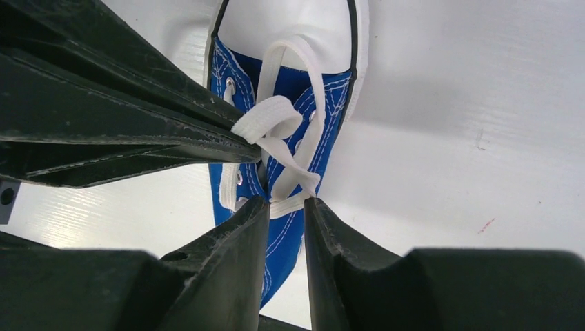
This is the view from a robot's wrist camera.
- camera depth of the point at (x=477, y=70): 16.3 centimetres
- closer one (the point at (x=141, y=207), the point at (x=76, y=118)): the point at (x=76, y=118)
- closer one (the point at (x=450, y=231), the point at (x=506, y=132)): the point at (x=506, y=132)
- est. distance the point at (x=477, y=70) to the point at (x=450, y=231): 12.2 centimetres
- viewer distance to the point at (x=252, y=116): 10.6 centimetres
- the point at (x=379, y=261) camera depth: 7.0 centimetres
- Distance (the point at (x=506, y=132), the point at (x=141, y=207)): 30.4 centimetres
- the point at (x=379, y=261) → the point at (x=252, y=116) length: 6.4 centimetres
